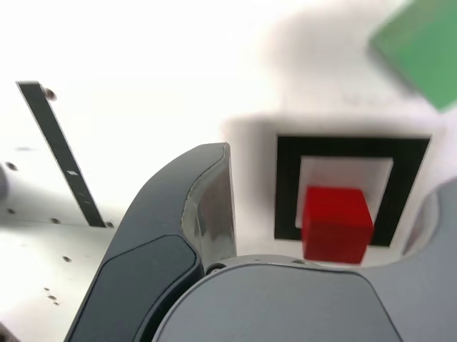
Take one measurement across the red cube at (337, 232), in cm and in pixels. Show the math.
Real size: about 5.3 cm
Edges: (336, 261), (339, 188)
Size in pixels = sqrt((339 - 336)^2 + (261 - 188)^2) = 73 px
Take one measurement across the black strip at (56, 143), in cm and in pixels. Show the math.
Real size: about 14.8 cm
Edges: (27, 81), (96, 226)
Size in pixels = sqrt((96 - 27)^2 + (226 - 81)^2) = 161 px
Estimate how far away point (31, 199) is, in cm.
28.0
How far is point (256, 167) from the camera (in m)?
0.212
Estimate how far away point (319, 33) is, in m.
0.154
